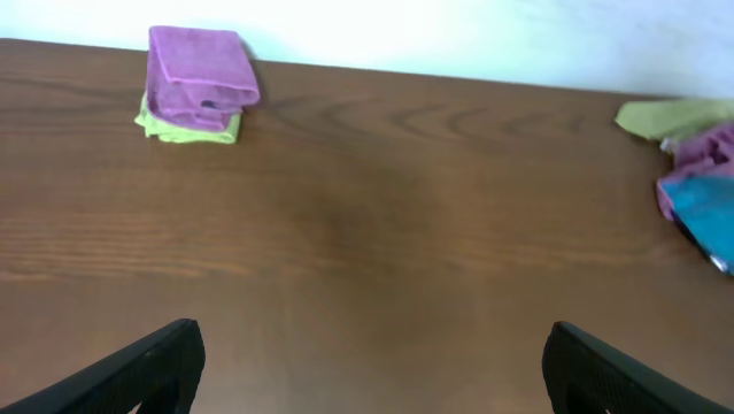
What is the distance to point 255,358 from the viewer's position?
420 millimetres

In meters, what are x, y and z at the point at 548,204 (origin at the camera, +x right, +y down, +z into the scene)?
(0.288, -0.005, 0.588)

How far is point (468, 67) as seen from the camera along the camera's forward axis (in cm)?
67.2

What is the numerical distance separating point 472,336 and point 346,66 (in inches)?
18.80

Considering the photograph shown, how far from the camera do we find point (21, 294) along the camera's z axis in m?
0.405

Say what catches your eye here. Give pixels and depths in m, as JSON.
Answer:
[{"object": "table", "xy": [379, 230], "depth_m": 0.515}]

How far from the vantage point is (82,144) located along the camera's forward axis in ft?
1.613

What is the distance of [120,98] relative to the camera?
1.740ft

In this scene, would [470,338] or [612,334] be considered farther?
[612,334]

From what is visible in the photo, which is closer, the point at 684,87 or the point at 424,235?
the point at 424,235

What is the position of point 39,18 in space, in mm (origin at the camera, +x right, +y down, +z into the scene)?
(-467, -268, 533)

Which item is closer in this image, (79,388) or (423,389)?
(79,388)

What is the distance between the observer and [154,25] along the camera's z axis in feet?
1.648

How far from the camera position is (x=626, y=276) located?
21.89 inches

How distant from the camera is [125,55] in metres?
0.564

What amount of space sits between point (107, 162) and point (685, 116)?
0.962 m

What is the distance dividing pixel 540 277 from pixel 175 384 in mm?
535

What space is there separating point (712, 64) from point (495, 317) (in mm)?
674
